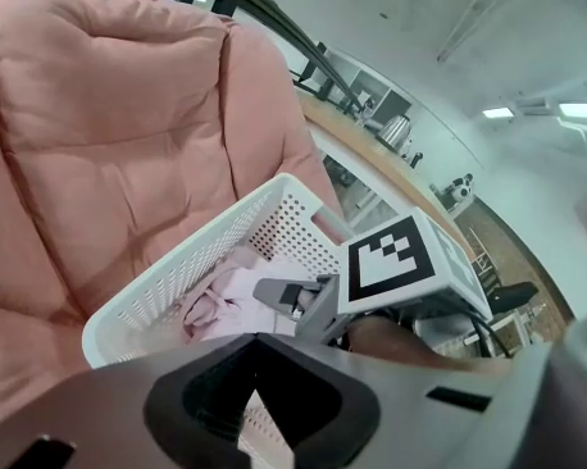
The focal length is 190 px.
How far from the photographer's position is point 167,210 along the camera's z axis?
0.263m

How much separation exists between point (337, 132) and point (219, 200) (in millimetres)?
297

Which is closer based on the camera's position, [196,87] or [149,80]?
[149,80]

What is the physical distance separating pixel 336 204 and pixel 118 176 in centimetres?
40.5

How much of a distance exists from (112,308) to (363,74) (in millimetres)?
6641

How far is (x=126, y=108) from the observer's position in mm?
154

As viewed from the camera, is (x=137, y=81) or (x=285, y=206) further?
(x=285, y=206)

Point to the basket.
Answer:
(192, 264)

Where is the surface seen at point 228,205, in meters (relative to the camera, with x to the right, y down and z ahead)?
(-0.126, -0.058, 0.363)

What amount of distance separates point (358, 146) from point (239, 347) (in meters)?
0.446

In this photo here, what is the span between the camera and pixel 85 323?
137mm

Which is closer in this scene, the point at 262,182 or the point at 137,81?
the point at 137,81

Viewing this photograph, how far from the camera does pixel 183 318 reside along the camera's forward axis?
0.251 metres

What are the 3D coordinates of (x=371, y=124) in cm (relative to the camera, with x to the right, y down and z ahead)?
(104.1, -141.0, 233.5)

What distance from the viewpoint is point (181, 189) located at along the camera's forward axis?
0.276 meters

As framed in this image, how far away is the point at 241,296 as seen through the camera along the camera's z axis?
10.38 inches

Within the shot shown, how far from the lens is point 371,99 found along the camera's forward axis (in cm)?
483.3

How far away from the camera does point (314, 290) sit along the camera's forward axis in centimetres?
15.9
